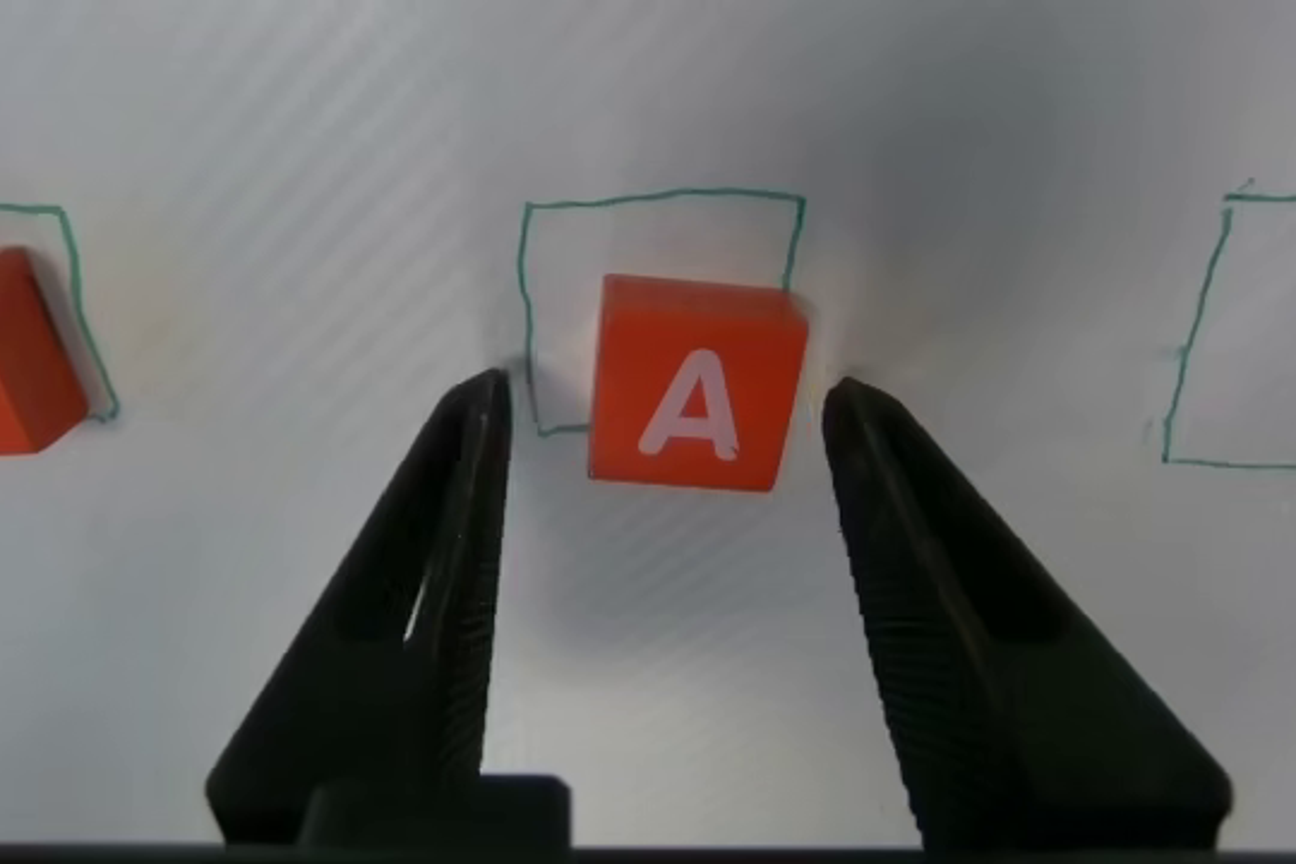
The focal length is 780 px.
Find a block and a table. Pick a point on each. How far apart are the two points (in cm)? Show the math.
Block: at (697, 380), depth ≈ 10.7 cm
Table: at (207, 598), depth ≈ 14.8 cm
Offset across the image ≈ 9.7 cm
Depth offset = 14.8 − 10.7 = 4.1 cm
Distance = √(offset across the image² + depth offset²) = √(9.7² + 4.1²) = 10.5 cm
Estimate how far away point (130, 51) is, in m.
0.104
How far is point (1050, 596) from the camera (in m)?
0.079
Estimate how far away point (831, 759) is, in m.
0.168
